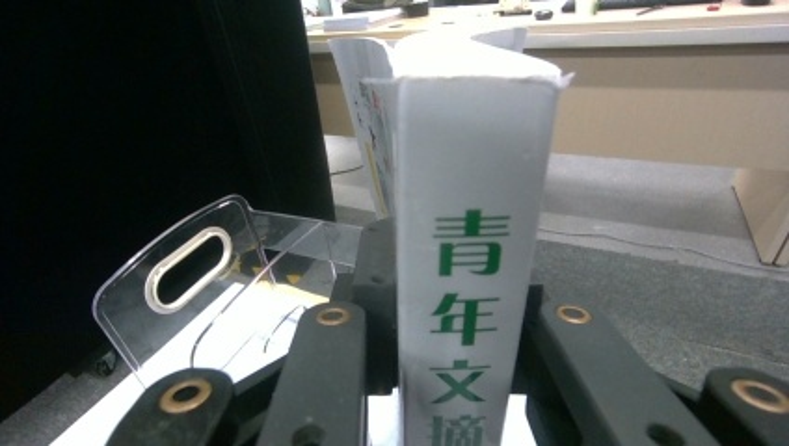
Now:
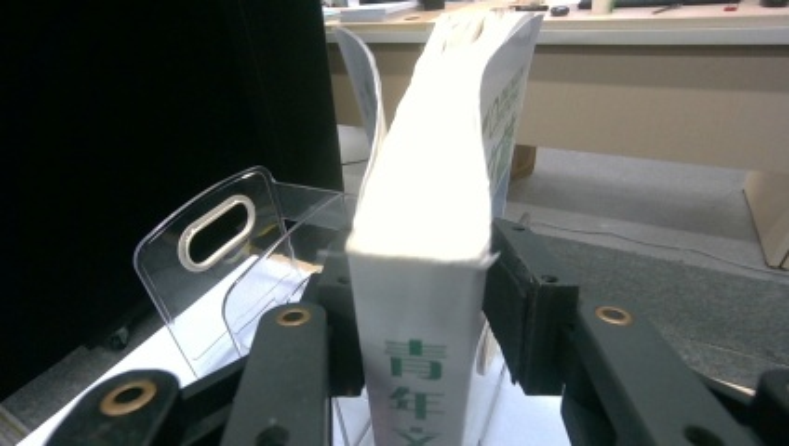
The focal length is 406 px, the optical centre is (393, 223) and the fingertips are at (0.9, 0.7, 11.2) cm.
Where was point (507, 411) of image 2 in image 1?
out of view
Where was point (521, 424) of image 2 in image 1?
out of view
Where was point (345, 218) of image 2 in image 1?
[330, 246]
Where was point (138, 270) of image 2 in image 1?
[98, 318]
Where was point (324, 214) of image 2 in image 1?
[309, 242]
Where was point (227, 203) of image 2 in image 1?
[200, 237]
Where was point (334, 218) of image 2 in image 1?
[318, 246]
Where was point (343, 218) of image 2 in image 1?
[328, 247]
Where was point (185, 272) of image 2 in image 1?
[153, 314]
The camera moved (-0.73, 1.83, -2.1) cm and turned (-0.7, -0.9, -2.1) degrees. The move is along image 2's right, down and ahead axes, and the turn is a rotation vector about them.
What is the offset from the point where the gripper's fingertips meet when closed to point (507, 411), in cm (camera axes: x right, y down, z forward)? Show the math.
In image 1: out of view, so can't triangulate
Estimated depth ≈ 29.7 cm
Right of the camera ≈ 8.3 cm
Down from the camera ≈ 13.9 cm
Offset = (right, down, depth) − fingertips = (8.3, 13.9, 29.7) − (0.9, 0.7, 11.2) = (7.4, 13.2, 18.5) cm
Between the fingers? no
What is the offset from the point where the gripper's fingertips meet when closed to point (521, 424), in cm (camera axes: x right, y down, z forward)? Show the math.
In image 1: out of view, so can't triangulate
Estimated depth ≈ 28.8 cm
Right of the camera ≈ 9.2 cm
Down from the camera ≈ 14.4 cm
Offset = (right, down, depth) − fingertips = (9.2, 14.4, 28.8) − (0.9, 0.7, 11.2) = (8.3, 13.7, 17.6) cm
Between the fingers? no
